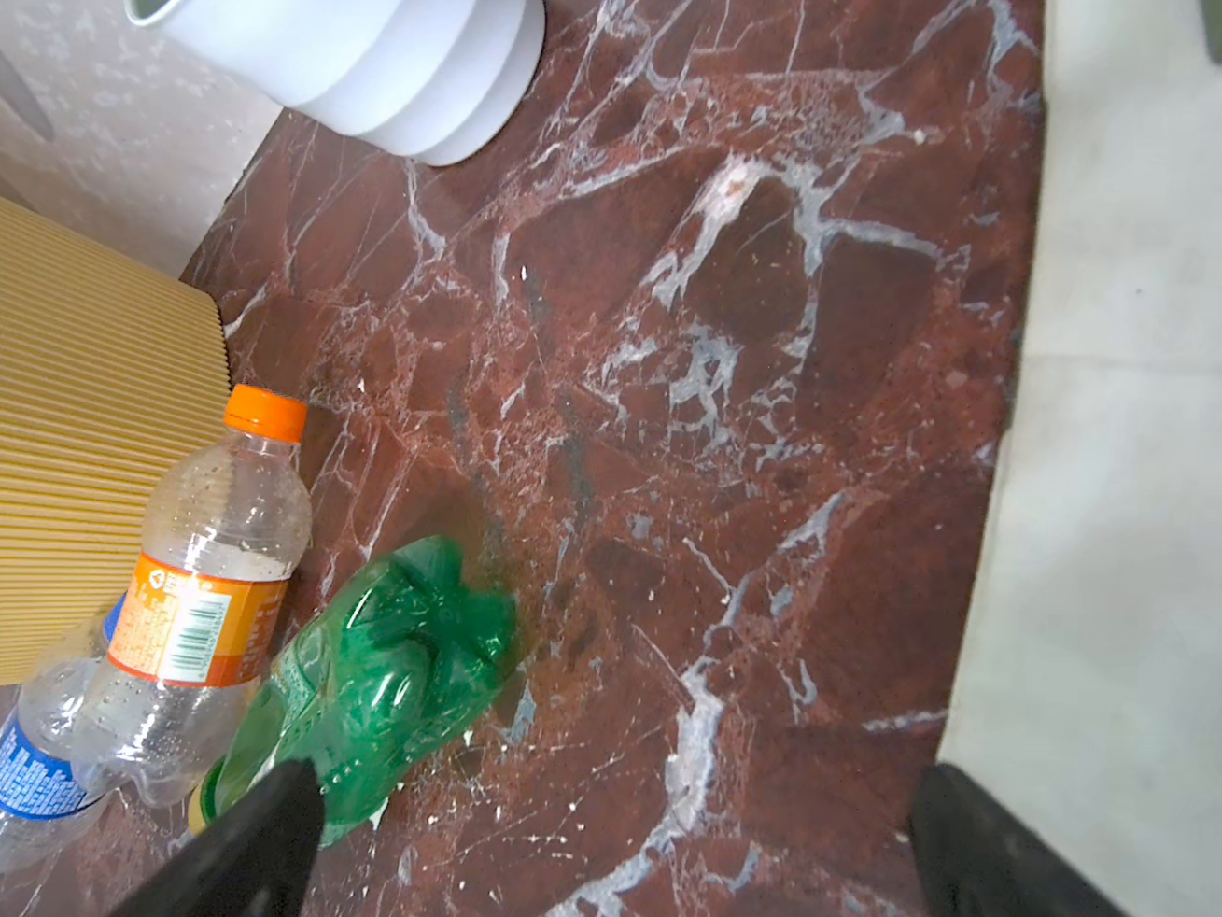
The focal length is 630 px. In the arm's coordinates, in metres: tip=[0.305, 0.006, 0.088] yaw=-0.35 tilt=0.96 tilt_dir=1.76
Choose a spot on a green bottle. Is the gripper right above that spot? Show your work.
Green bottle: at (390, 670)
Spot straight below the gripper: (789, 734)
Offset right in the picture ~ -0.092 m
Offset up in the picture ~ 0.014 m
Picture right, in the arm's axes = (cos(yaw), sin(yaw)) = (cos(-0.35), sin(-0.35)) = (0.939, -0.343)
Picture up, in the arm's axes = (-sin(yaw), cos(yaw)) = (0.343, 0.939)
Move = offset right * picture right + offset up * picture up = -0.092 * (0.939, -0.343) + 0.014 * (0.343, 0.939) = (-0.082, 0.045) m
Target = tip + move = (0.305, 0.006) + (-0.082, 0.045) = (0.223, 0.051) m
Length of the move = sqrt((-0.082)**2 + 0.045**2) = 0.094 m
Lined up (within 0.02 m)? 0.094 >= 0.02, so no
